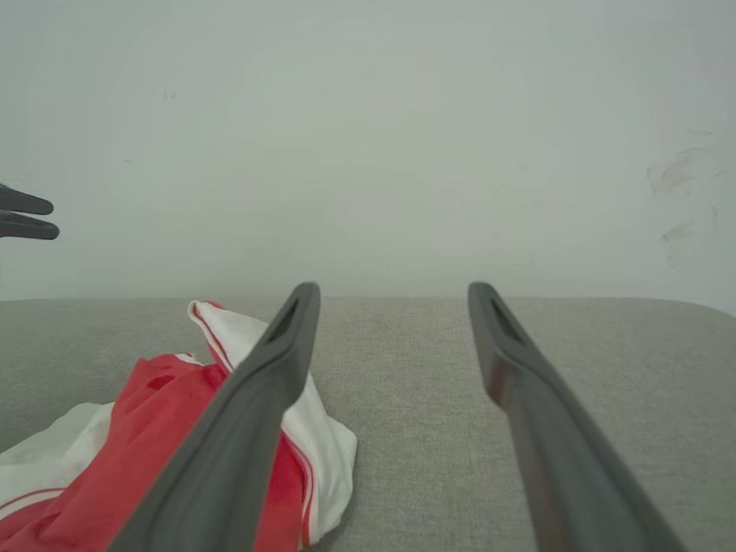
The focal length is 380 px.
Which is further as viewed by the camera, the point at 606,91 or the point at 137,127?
the point at 137,127

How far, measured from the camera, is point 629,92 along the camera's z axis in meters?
0.468

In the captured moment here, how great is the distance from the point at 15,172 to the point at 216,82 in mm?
423

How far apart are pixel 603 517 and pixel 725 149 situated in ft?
2.185

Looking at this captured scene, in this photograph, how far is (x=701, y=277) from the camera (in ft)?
1.798

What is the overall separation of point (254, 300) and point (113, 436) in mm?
484

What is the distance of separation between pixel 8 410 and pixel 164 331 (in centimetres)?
13.9

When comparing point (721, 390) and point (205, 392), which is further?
point (721, 390)

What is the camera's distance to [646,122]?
0.478 m

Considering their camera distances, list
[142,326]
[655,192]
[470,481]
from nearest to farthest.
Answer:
[470,481] < [142,326] < [655,192]

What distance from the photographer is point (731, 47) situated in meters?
0.427

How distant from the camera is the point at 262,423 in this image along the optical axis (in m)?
0.072

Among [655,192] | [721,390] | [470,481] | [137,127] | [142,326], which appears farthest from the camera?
[137,127]

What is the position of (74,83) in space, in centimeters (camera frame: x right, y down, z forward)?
(-45.5, -29.8, 57.6)

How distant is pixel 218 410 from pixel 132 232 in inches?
28.18

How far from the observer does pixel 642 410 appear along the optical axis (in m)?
0.258

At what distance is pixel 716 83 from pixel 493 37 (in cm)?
30.6

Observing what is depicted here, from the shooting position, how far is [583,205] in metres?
0.534

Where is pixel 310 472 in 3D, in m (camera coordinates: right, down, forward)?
(-0.030, 0.102, 0.195)

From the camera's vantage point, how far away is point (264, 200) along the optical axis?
0.605 metres

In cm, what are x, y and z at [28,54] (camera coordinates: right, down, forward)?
(-52.6, -34.3, 56.8)

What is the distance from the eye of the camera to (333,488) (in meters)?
0.200

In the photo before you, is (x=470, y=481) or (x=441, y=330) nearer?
(x=470, y=481)
